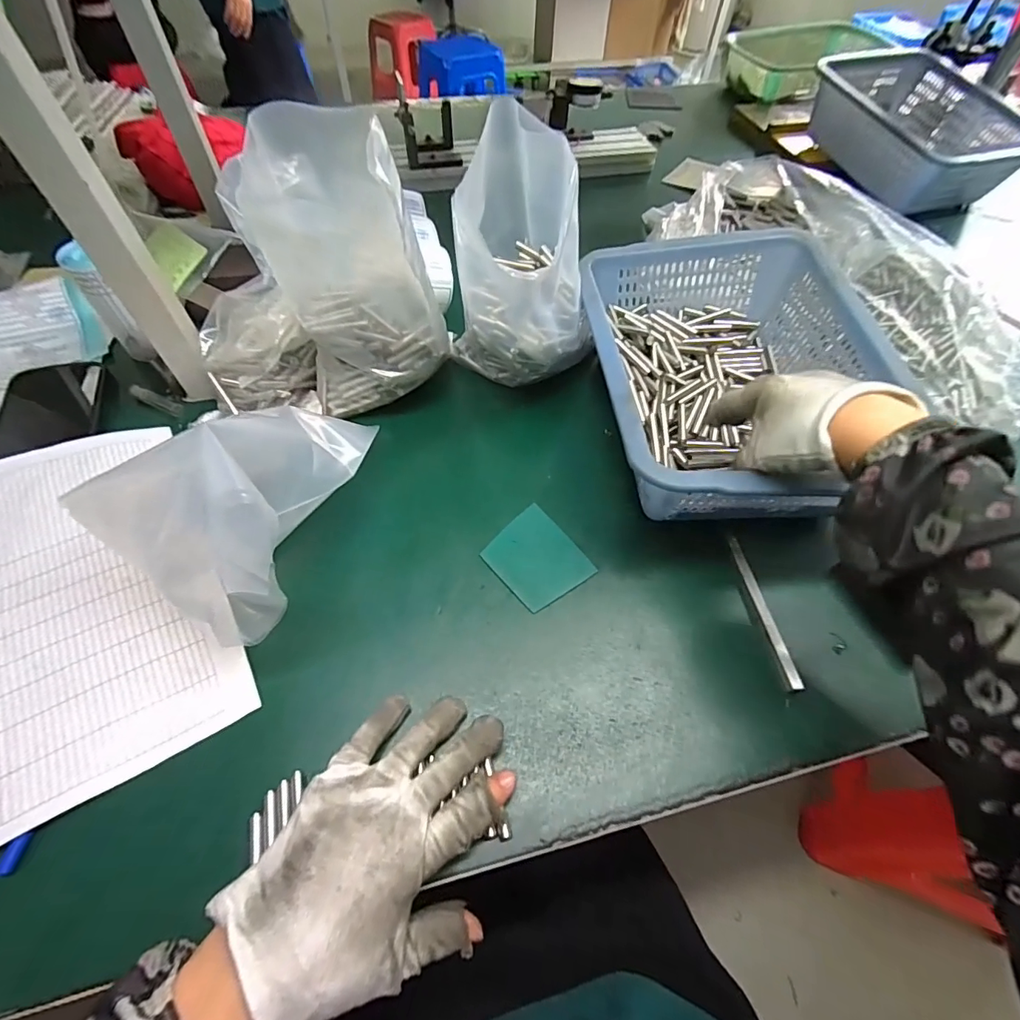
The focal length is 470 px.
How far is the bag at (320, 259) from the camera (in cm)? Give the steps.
Endpoints: (275, 103), (385, 405)
Real size ~ 28.4 cm
Apparent size = sqrt((385 - 275)**2 + (405 - 103)**2) = 321 px
Distance from the camera = focal length * real size / apparent size = 470 * 28.4 / 321 = 41.6 cm
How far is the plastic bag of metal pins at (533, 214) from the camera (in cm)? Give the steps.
Endpoints: (511, 96), (515, 387)
Real size ~ 25.5 cm
Apparent size = sqrt((515 - 511)**2 + (387 - 96)**2) = 291 px
Distance from the camera = focal length * real size / apparent size = 470 * 25.5 / 291 = 41.2 cm
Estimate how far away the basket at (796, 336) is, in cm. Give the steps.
Endpoints: (603, 377), (913, 377)
Real size ~ 27.3 cm
Apparent size = 913 - 603 = 310 px
Distance from the camera = focal length * real size / apparent size = 470 * 27.3 / 310 = 41.4 cm
